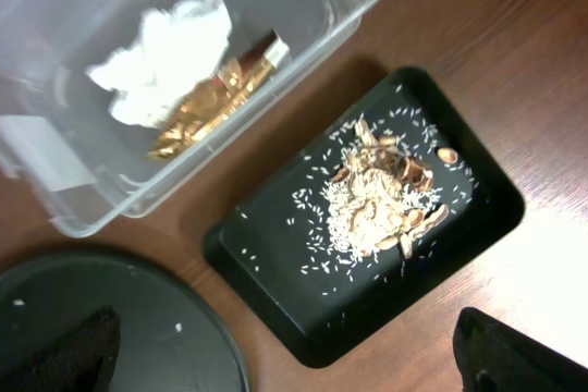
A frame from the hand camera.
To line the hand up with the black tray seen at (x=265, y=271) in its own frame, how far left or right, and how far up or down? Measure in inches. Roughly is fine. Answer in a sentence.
The in-plane displacement from the gripper axis to the black tray seen at (x=265, y=271) amounts to 1 in left and 7 in down.
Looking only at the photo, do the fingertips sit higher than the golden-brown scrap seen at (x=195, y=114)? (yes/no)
No.
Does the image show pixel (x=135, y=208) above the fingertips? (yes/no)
Yes.
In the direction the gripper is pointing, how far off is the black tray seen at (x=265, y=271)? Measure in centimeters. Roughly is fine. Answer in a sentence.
The remaining forward travel before the fingers are even with the black tray seen at (x=265, y=271) is 25 cm.
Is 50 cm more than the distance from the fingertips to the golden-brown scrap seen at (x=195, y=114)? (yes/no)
yes
